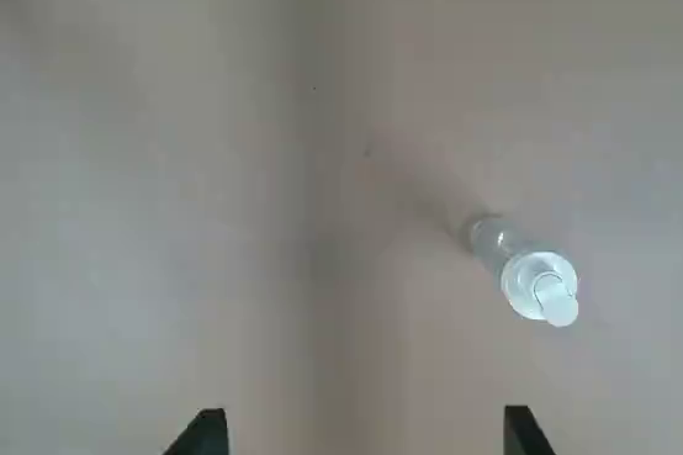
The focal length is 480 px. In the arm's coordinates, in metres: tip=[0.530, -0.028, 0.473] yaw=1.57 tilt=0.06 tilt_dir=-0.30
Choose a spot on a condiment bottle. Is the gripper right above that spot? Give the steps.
Condiment bottle: at (529, 276)
Going straight down, the gripper lands at: (396, 223)
Error right in the picture ≈ 0.113 m
Error up in the picture ≈ -0.016 m
Picture right, in the arm's axes = (cos(yaw), sin(yaw)) = (cos(1.57), sin(1.57)) = (0.001, 1.000)
Picture up, in the arm's axes = (-sin(yaw), cos(yaw)) = (-1.000, 0.001)
Move = error right * picture right + error up * picture up = 0.113 * (0.001, 1.000) + (-0.016) * (-1.000, 0.001) = (0.016, 0.113) m
Target = tip + move = (0.530, -0.028) + (0.016, 0.113) = (0.546, 0.085) m
Length of the move = sqrt(0.016^2 + 0.113^2) = 0.114 m
Lined up (within 0.02 m)? 0.114 >= 0.02, so no
